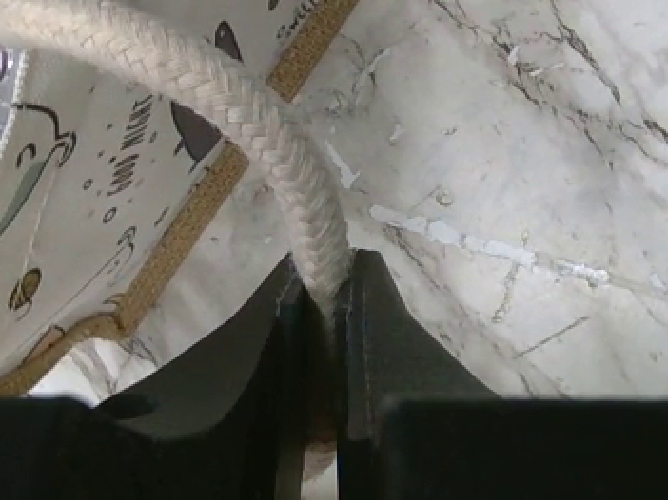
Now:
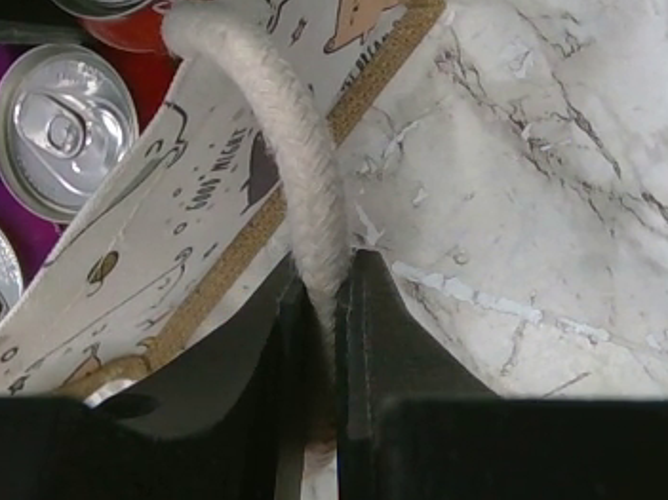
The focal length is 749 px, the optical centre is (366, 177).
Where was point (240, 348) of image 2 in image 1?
on the gripper
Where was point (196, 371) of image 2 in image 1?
on the gripper
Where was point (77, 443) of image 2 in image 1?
on the gripper
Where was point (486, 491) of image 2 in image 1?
on the gripper
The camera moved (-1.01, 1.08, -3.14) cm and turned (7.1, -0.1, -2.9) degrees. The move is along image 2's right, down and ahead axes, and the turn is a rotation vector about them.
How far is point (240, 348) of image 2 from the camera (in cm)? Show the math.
Same point in image 1: it moves with the camera, so can't triangulate
Depth: about 9.3 cm
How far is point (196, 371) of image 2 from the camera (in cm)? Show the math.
Same point in image 1: it moves with the camera, so can't triangulate
Depth: about 8.7 cm
